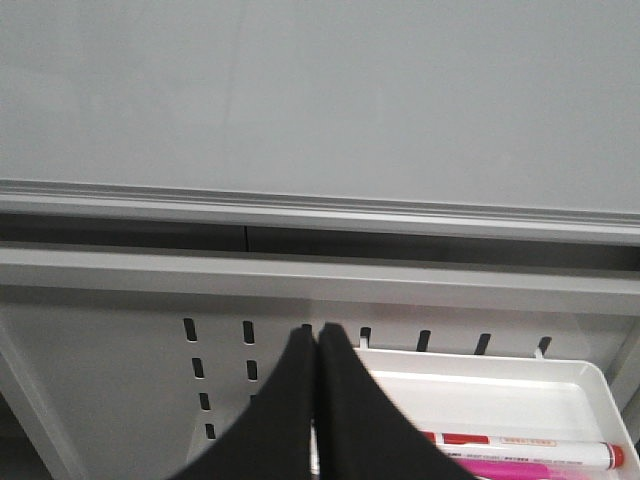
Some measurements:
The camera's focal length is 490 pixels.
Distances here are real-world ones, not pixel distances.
Q: For the log: distance between the spot at [133, 246] and the spot at [443, 99]? Roughly is fine. Write numbers in words.
A: two hundred three millimetres
Q: Next, the distance between the spot at [443, 317] and the white tray located at [519, 399]. Roughly is fine. Write numbers in words.
A: sixty-seven millimetres
Q: Camera distance of the spot at [140, 94]? Roughly is fine. Write numbers in words.
A: two hundred forty-five millimetres
